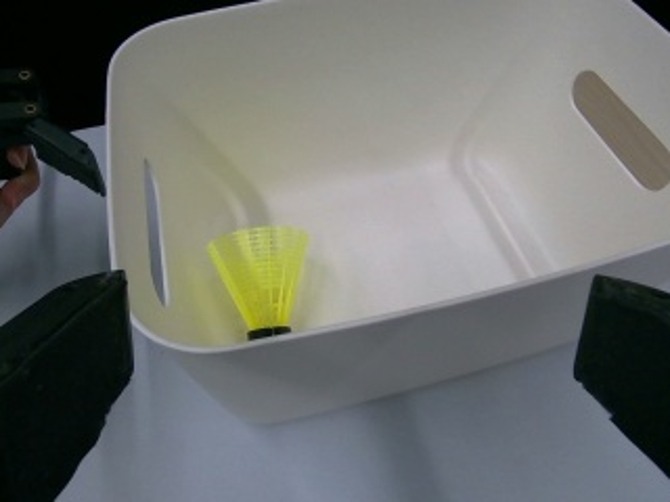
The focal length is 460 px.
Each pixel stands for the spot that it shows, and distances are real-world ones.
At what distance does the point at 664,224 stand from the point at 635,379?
0.658 feet

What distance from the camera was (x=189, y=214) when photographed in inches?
10.96

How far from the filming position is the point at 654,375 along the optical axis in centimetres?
7.4

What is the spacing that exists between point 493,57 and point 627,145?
7.64 inches

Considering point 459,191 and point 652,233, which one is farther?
point 459,191

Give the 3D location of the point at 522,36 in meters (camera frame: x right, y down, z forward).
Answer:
(0.118, -0.135, 0.293)

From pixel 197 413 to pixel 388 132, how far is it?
22.7cm

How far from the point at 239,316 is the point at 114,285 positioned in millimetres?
208

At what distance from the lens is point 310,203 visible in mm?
343

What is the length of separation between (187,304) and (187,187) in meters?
0.083

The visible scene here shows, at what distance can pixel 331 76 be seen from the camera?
0.284 meters

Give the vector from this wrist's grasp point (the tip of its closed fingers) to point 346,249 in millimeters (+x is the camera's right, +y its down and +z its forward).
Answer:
(6, -7, 212)

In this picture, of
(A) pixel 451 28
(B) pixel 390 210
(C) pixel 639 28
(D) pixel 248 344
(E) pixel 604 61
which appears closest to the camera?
(D) pixel 248 344

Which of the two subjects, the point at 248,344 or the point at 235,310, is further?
the point at 235,310

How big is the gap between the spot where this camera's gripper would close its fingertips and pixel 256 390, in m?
0.091

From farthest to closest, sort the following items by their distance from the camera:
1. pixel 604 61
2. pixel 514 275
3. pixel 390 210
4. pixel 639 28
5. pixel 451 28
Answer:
1. pixel 390 210
2. pixel 514 275
3. pixel 451 28
4. pixel 604 61
5. pixel 639 28

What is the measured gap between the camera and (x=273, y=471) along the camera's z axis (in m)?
0.253

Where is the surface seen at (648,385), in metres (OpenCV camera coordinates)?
(0.050, 0.022, 0.076)

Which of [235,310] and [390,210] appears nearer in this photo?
[235,310]

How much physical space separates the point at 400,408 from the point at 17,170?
25.4 centimetres

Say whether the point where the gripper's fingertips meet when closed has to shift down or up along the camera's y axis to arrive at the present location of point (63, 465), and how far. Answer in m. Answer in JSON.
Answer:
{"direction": "down", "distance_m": 0.025}

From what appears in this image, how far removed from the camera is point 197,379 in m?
0.168

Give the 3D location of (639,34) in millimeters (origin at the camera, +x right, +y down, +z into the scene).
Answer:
(151, -108, 235)

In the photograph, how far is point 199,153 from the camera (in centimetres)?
28.8

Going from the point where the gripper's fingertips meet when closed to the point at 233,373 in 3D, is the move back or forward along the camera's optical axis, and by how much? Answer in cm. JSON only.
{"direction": "forward", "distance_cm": 4.4}

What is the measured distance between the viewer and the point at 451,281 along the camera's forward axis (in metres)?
0.315

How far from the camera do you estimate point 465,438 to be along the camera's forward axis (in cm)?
26.7
